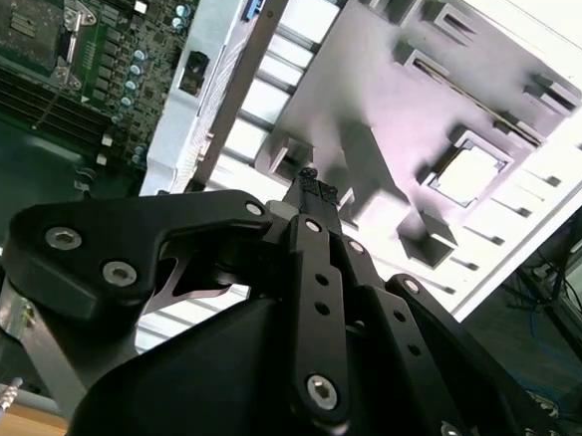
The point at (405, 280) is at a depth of 4.8 in.
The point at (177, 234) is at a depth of 3.5 in.
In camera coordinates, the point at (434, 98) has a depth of 13.6 in.
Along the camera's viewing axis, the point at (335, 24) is 12.5 in out.
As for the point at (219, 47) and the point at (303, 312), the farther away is the point at (219, 47).
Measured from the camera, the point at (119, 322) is 2.7 in away.
